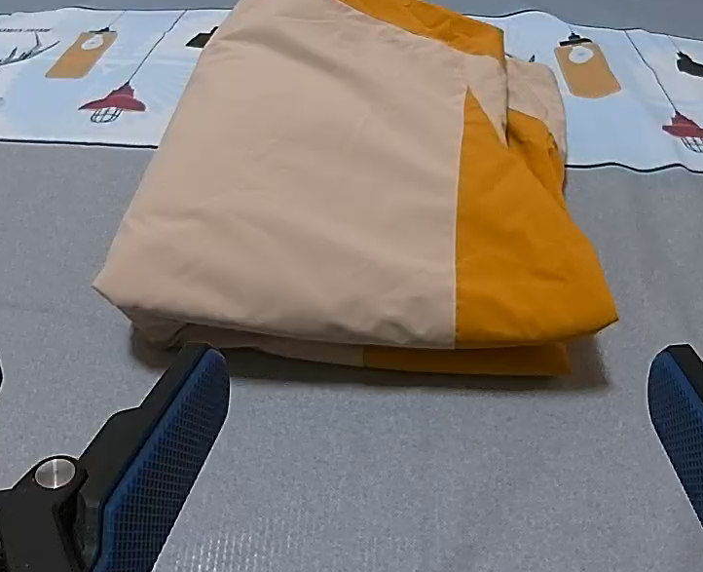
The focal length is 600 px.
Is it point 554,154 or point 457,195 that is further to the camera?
point 554,154

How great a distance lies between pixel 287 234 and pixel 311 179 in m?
0.047

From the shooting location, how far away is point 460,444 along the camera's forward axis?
333 millimetres

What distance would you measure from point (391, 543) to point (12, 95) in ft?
2.011

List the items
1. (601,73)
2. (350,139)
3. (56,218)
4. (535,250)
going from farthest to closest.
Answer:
(601,73) → (56,218) → (350,139) → (535,250)

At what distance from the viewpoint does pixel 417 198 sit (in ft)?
1.188

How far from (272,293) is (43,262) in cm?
22.3

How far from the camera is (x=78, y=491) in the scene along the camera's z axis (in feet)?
0.277

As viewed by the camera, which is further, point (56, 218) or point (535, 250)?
point (56, 218)

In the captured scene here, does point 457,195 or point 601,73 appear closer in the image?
point 457,195

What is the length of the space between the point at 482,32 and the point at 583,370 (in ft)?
1.046

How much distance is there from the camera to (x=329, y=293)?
328mm

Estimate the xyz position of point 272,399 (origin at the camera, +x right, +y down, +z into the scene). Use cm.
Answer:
(-4.8, 6.8, 35.8)

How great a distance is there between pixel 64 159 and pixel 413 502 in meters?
0.429

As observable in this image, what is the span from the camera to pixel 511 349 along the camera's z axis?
13.77 inches

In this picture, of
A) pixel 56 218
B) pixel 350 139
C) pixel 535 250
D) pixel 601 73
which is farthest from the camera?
pixel 601 73

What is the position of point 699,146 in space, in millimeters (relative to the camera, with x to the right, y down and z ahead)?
(343, -130, 513)

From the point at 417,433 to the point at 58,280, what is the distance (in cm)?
28.0

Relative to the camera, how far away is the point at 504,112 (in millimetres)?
433

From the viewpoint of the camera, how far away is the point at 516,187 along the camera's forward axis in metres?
0.365

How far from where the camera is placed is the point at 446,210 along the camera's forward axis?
355 mm

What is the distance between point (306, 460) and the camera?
330 millimetres

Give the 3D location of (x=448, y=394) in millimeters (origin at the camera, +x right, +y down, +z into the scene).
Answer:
(56, 66, 356)
